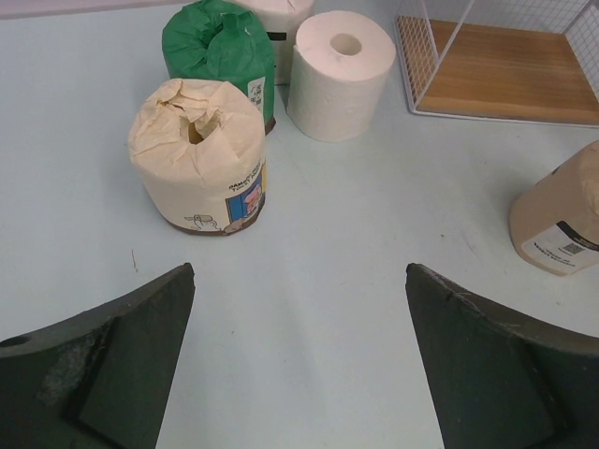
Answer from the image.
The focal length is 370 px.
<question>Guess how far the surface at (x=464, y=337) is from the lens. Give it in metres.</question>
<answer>0.095 metres</answer>
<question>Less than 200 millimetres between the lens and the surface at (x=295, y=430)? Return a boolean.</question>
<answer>false</answer>
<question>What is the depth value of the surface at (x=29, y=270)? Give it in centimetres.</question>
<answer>34.7 centimetres</answer>
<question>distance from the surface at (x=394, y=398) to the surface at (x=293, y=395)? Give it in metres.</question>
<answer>0.095 metres</answer>
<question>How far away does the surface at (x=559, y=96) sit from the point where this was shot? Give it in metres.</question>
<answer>0.537 metres</answer>
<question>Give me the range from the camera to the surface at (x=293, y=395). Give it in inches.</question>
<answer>13.0 inches</answer>
